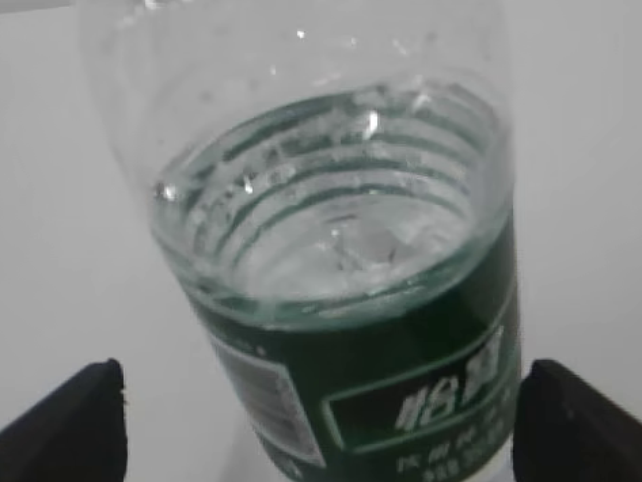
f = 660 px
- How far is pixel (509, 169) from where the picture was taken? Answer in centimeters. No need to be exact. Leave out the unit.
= 24
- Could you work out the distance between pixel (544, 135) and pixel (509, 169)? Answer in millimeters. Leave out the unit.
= 25
